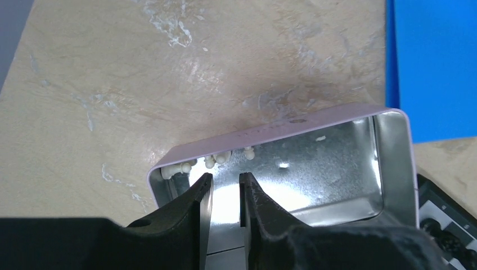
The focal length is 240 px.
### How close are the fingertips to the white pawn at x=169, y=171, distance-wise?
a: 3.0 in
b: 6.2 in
a

